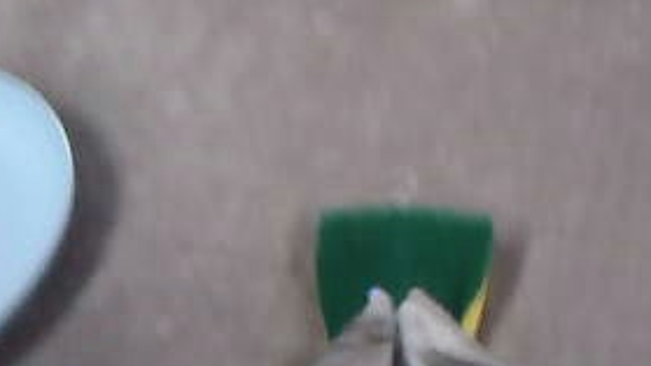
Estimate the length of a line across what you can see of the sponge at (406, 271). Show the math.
Physical size ≈ 6.5 cm
Opposite edges: (316, 271), (491, 271)
Size in the image = 491 - 316 = 175 px
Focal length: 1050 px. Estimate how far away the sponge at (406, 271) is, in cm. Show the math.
Depth = focal length * physical size / size in the image = 1050 * 6.5 / 175 = 39.0 cm
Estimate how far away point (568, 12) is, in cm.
52.5
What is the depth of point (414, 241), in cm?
39.1
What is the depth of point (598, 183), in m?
0.447
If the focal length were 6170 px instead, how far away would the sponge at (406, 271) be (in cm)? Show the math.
Depth = focal length * physical size / size in the image = 6170 * 6.5 / 175 = 229.2 cm
